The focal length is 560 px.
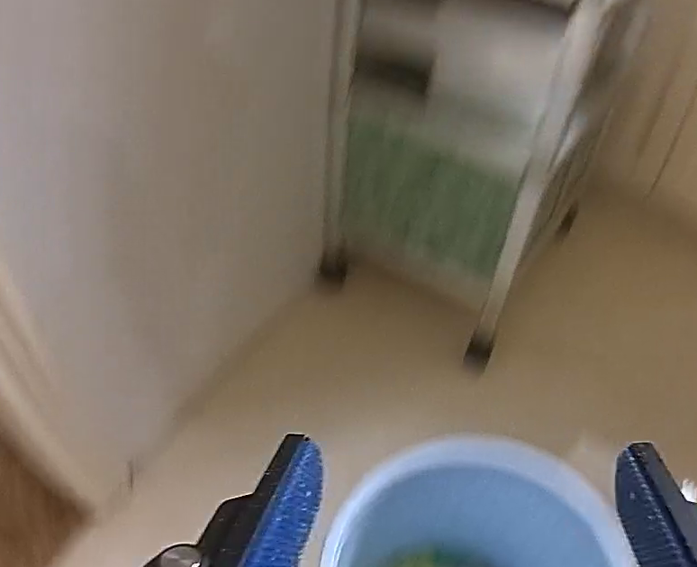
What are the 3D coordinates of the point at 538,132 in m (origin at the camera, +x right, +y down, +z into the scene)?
(0.218, -0.180, 0.637)

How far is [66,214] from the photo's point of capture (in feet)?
1.60

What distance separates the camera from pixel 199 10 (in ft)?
1.65

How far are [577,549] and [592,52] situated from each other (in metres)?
0.51

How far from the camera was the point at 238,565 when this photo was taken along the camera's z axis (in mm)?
74

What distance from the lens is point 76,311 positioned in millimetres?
551

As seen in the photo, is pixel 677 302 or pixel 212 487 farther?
pixel 677 302

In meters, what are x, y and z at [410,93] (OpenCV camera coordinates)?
(0.072, -0.245, 0.715)

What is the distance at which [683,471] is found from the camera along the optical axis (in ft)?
2.41

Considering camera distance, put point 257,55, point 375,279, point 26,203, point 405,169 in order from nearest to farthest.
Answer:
1. point 26,203
2. point 257,55
3. point 405,169
4. point 375,279

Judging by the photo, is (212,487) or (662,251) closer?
(212,487)

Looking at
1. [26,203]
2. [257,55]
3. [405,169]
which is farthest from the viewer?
[405,169]

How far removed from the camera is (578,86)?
23.21 inches

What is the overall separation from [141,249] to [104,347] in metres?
0.12

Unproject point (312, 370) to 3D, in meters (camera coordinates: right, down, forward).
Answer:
(-0.057, 0.132, 0.889)

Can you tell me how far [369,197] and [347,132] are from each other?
11.0 centimetres

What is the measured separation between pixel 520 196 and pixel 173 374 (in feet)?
1.69

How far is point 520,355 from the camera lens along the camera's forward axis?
0.91m

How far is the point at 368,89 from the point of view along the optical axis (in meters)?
0.75

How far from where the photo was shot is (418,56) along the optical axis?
26.53 inches

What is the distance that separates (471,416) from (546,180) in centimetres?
36.3

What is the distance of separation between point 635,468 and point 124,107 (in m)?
0.52

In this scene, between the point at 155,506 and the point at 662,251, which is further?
the point at 662,251
